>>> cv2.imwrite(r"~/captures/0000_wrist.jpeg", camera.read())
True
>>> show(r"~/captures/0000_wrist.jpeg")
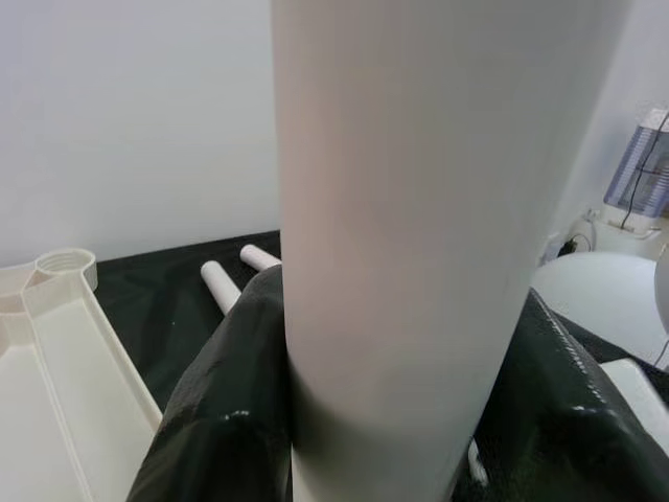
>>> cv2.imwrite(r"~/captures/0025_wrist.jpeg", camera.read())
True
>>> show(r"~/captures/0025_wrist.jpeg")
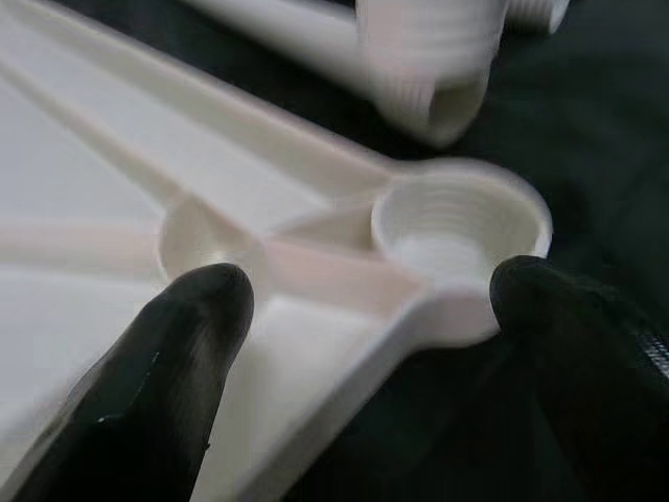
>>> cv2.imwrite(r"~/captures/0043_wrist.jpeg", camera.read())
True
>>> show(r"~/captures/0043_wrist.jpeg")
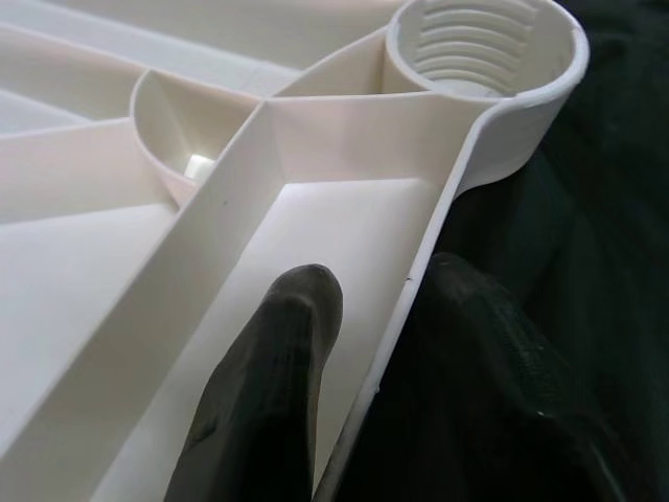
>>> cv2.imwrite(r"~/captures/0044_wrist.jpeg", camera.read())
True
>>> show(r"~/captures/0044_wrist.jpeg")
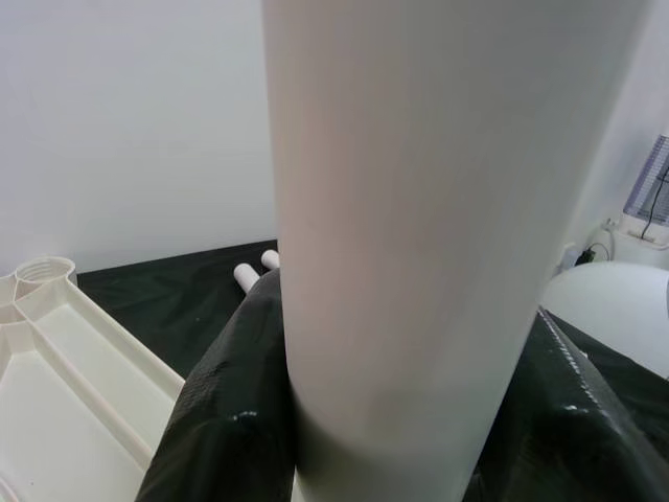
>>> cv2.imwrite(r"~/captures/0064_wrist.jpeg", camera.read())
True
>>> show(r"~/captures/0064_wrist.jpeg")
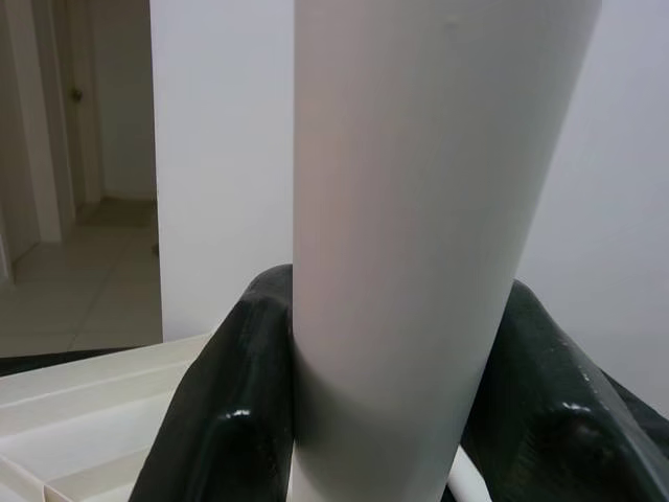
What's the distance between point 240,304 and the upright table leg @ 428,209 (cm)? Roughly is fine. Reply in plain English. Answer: I'd say 3 cm.
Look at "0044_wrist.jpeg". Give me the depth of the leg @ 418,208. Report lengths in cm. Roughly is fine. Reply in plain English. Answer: The camera is 6 cm from the leg @ 418,208.
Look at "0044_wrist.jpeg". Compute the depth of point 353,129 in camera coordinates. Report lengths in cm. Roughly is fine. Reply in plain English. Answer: Roughly 5 cm.
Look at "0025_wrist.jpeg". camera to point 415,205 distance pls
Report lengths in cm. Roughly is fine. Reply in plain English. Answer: Depth: 15 cm.
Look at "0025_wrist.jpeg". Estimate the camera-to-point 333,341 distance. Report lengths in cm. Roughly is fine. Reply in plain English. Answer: Roughly 12 cm.
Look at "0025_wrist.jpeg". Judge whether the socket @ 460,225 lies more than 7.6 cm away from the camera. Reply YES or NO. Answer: YES
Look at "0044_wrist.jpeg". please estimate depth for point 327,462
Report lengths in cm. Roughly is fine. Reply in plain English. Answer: 6 cm or so.
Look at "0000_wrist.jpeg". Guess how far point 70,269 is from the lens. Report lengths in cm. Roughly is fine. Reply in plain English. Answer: Approximately 42 cm.
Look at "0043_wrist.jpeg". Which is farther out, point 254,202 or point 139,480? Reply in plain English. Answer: That's point 254,202.
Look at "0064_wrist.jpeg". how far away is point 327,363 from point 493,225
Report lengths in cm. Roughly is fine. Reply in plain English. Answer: The distance is about 3 cm.
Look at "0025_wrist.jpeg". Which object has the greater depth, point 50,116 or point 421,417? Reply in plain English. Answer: Point 50,116 sits farther back.
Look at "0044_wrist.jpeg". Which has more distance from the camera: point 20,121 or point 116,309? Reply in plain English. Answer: Point 116,309 sits farther back.
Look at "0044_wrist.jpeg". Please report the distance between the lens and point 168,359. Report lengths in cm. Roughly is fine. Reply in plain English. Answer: About 40 cm.
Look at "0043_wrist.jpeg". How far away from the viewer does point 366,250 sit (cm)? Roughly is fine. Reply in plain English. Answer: Looks like 14 cm.
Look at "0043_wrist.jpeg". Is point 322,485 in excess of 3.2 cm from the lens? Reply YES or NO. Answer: YES
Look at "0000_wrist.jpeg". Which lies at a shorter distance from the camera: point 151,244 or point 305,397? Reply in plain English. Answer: Point 305,397 is the nearer one.
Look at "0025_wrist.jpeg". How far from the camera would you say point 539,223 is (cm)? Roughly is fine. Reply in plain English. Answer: Roughly 14 cm from the viewpoint.
